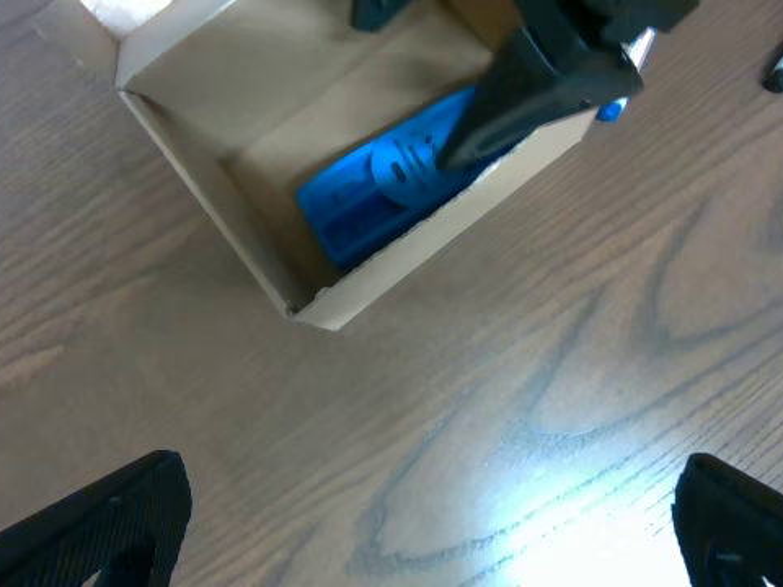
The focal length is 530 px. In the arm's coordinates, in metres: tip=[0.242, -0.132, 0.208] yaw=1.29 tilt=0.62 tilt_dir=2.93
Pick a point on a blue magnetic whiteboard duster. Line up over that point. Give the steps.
Blue magnetic whiteboard duster: at (380, 188)
Going straight down, the gripper lands at: (442, 413)
Gap right in the picture ≈ -0.034 m
Gap up in the picture ≈ 0.126 m
Picture right, in the arm's axes = (cos(yaw), sin(yaw)) = (cos(1.29), sin(1.29)) = (0.277, 0.961)
Picture up, in the arm's axes = (-sin(yaw), cos(yaw)) = (-0.961, 0.277)
Move = gap right · picture right + gap up · picture up = -0.034 · (0.277, 0.961) + 0.126 · (-0.961, 0.277) = (-0.131, 0.002) m
Target = tip + move = (0.242, -0.132) + (-0.131, 0.002) = (0.111, -0.130) m
Distance to move = √((-0.131)² + 0.002²) = 0.131 m
Lined up before moving (within 0.02 m)? 0.131 ≥ 0.02, so no
